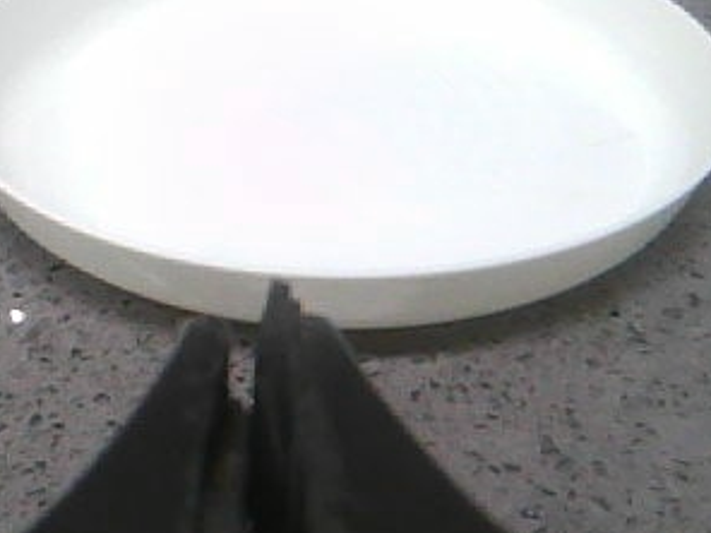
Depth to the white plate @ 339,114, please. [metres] about 0.290 m
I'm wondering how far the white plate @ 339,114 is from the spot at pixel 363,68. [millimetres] about 27 mm
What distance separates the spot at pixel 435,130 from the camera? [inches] about 11.2 in
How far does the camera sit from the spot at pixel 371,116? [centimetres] about 28.9 cm
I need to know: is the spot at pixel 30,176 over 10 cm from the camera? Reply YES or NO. YES
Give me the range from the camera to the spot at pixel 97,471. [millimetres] about 88 mm
